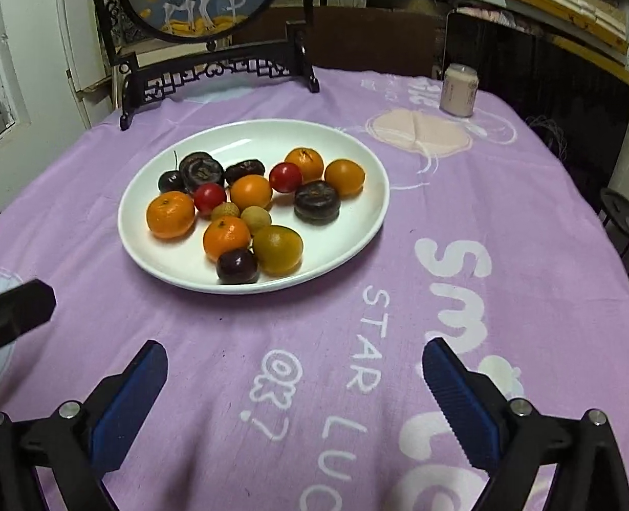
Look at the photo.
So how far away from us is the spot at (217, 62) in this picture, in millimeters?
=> Approximately 508 millimeters.
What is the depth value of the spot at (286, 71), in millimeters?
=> 574 millimeters, roughly.
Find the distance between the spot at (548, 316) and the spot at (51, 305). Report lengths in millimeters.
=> Roughly 326 millimeters.
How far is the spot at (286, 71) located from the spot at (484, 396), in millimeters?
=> The distance is about 663 millimeters.
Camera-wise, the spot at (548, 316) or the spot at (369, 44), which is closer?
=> It's the spot at (548, 316).
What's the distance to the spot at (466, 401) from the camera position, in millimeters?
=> I'd say 78 millimeters.
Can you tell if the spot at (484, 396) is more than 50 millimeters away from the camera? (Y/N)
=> Y
